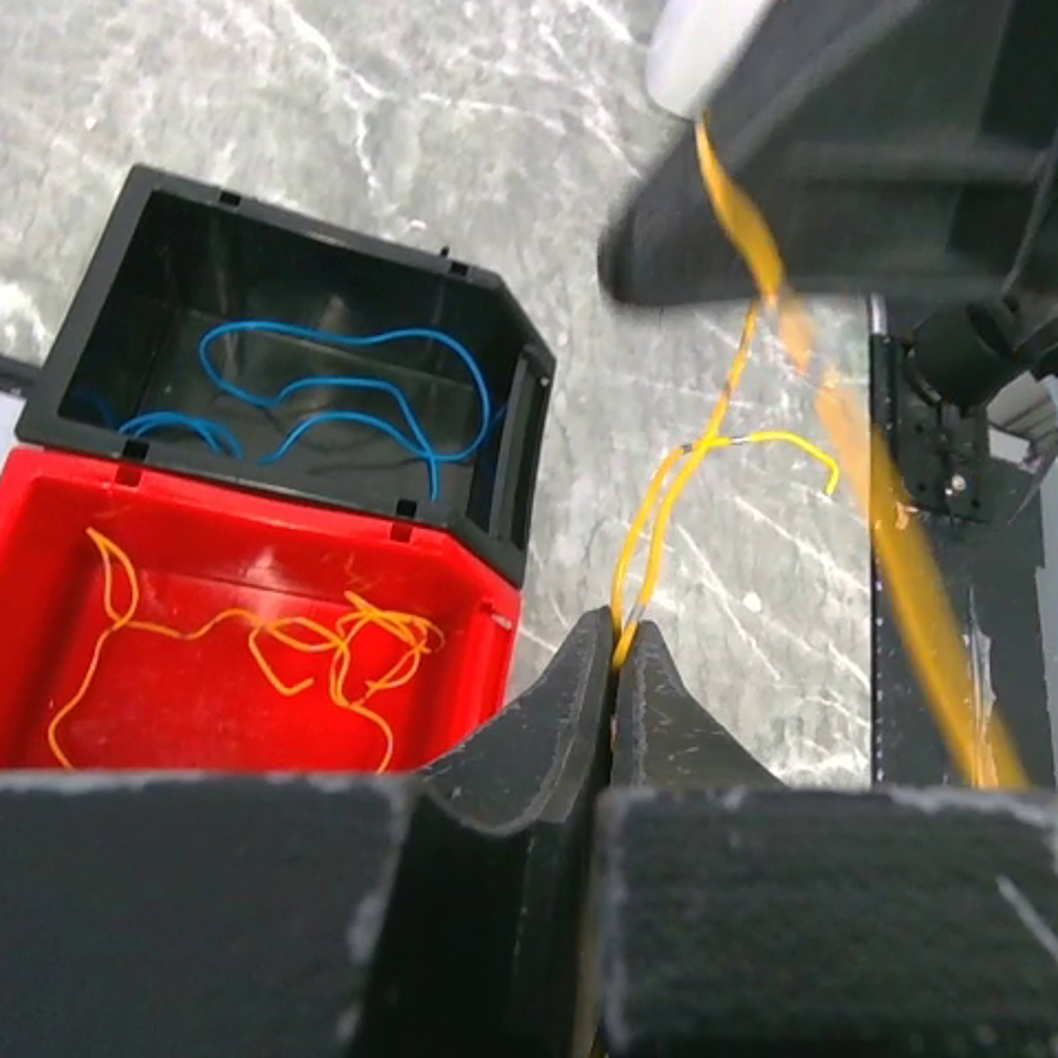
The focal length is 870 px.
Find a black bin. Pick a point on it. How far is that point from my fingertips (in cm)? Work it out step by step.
Where the fingertips would meet: at (626, 637), depth ≈ 14.9 cm
Black bin: at (195, 258), depth ≈ 35.4 cm
Forward = object depth - fingertip depth = 35.4 - 14.9 = 20.5 cm
Right of the fingertips ≈ -18.7 cm
Down from the fingertips ≈ -13.2 cm
Straight-line distance = sqrt(forward^2 + right^2 + down^2) = sqrt(20.5^2 + (-18.7)^2 + (-13.2)^2) = 30.7 cm
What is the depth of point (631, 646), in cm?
12.5
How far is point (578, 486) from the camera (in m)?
0.433
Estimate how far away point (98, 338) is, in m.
0.299
